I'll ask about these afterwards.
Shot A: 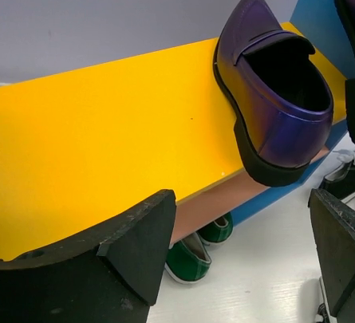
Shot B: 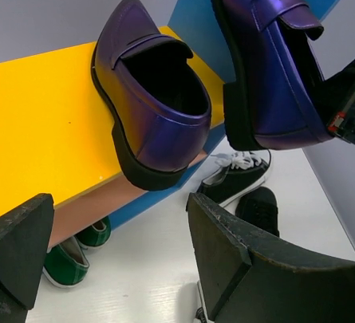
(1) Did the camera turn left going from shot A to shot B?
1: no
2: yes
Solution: 1: no
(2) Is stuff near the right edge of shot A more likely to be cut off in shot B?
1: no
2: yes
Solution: 1: no
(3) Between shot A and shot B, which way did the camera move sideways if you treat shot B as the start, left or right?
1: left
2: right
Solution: 1: left
